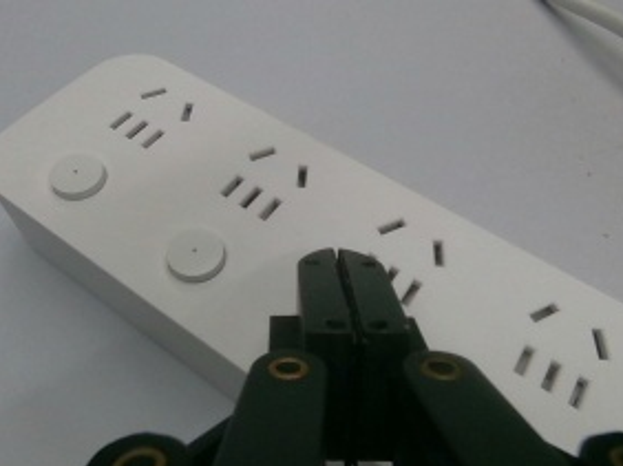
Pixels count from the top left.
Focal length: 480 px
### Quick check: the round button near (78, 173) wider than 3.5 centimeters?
No.

